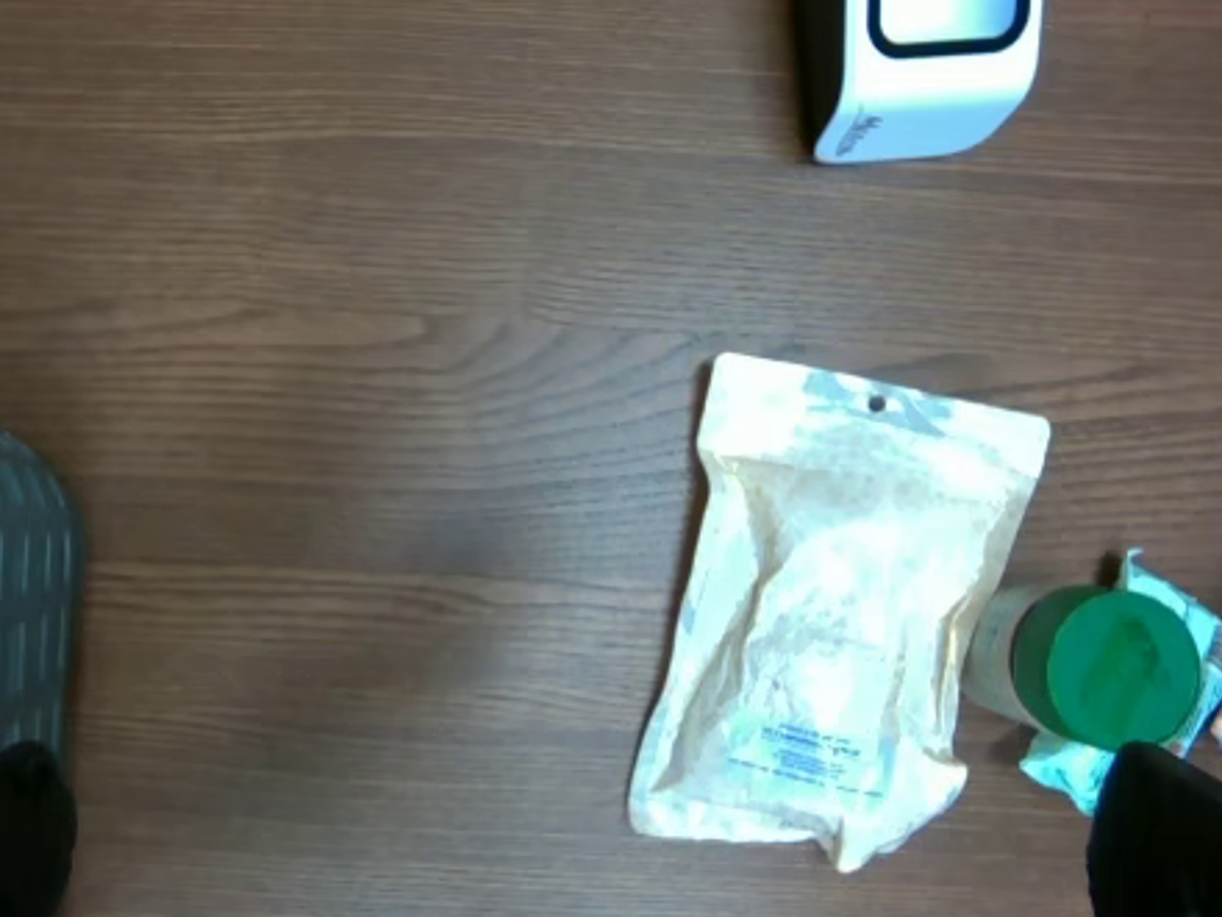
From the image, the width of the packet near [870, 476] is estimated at 131 millimetres.
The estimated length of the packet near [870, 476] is 219 millimetres.
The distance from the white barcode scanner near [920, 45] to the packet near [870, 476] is 188 millimetres.
